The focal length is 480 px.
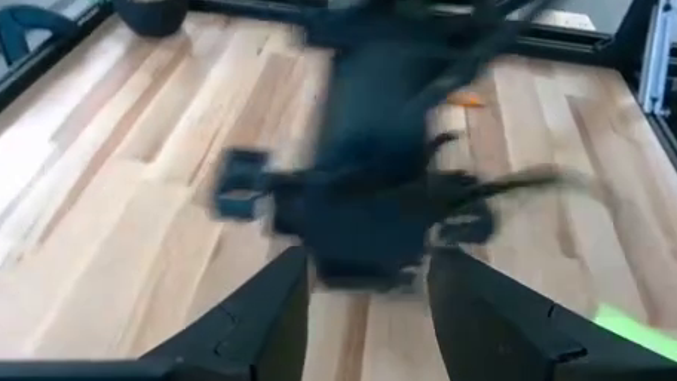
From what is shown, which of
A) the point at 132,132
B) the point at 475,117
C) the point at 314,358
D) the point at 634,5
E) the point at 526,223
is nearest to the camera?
the point at 314,358

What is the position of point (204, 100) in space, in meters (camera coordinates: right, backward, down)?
(-0.156, -0.555, -0.105)

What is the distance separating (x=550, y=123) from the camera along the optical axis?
580mm

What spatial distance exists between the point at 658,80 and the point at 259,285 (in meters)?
0.71

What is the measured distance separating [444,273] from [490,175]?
43.0cm

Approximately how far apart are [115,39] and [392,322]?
529 mm

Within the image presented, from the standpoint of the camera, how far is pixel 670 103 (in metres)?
0.71

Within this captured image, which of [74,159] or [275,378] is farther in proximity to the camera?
[74,159]

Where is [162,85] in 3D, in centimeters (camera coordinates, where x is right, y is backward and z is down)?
(-21.0, -56.8, -12.6)

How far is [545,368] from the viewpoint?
61mm

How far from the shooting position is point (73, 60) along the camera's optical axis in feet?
1.94

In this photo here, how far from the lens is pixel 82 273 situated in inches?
14.77

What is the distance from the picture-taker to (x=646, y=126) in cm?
59.3

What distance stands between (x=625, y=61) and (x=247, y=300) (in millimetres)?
760

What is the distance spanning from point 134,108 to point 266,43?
0.701 feet

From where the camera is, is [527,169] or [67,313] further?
[527,169]

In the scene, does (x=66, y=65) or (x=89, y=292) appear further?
(x=66, y=65)

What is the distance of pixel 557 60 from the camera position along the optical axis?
69.7cm

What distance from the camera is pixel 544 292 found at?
1.315 feet

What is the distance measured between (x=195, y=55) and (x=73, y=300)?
373mm

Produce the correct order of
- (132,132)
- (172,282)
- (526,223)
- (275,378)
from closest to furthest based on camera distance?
(275,378) < (172,282) < (526,223) < (132,132)

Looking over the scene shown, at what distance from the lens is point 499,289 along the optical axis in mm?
82

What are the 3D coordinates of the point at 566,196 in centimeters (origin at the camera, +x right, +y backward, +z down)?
(23.1, -48.9, 0.6)
